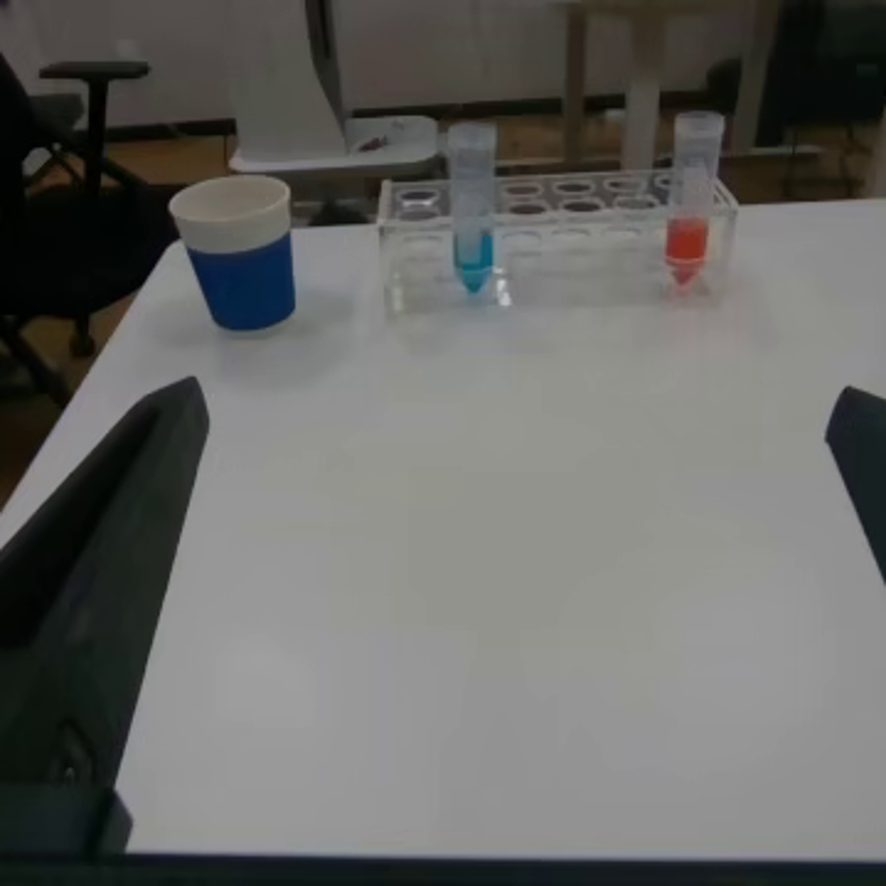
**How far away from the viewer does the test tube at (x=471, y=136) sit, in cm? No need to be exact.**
About 51 cm.

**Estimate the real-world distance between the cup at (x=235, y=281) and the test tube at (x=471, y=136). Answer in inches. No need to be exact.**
About 7 in.

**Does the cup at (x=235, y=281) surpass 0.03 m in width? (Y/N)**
Y.

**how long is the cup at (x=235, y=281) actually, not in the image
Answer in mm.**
About 105 mm.

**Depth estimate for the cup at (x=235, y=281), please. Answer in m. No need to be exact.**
About 0.52 m.

